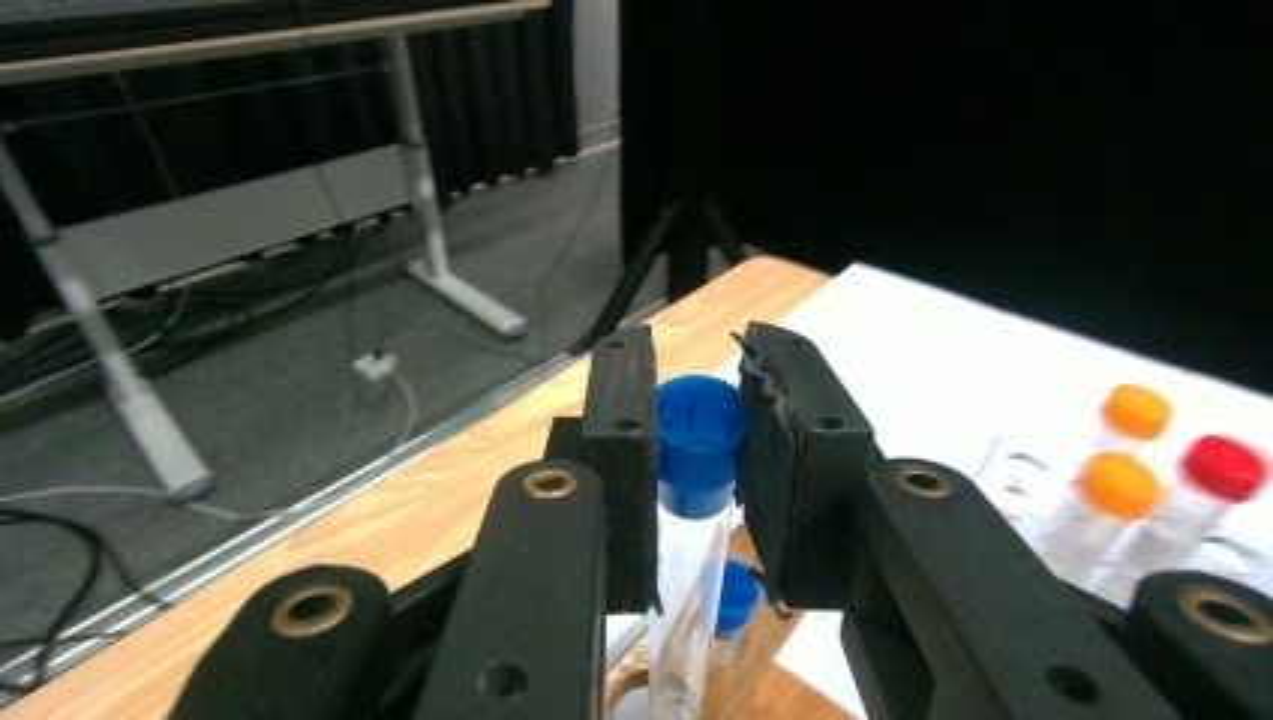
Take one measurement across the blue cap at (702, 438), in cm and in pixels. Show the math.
Actual span: about 2.1 cm
Edge pixels: (702, 376), (702, 517)
Span in the image = 517 - 376 = 141 px
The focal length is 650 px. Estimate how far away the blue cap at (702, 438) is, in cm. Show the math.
Depth = focal length * actual span / span in the image = 650 * 2.1 / 141 = 9.7 cm
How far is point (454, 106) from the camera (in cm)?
206.3
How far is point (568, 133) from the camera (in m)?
2.470
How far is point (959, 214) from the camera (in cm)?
105.3
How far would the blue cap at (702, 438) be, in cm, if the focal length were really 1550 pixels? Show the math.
Depth = focal length * actual span / span in the image = 1550 * 2.1 / 141 = 23.1 cm
